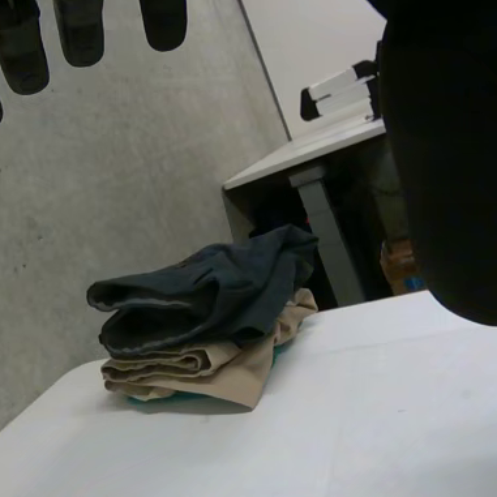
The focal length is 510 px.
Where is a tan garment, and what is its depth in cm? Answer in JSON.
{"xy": [145, 378], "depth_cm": 61.9}
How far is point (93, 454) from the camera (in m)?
0.589
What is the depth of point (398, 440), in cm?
41.1
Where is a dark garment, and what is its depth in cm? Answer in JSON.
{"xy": [228, 291], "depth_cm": 53.5}
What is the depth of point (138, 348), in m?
0.598
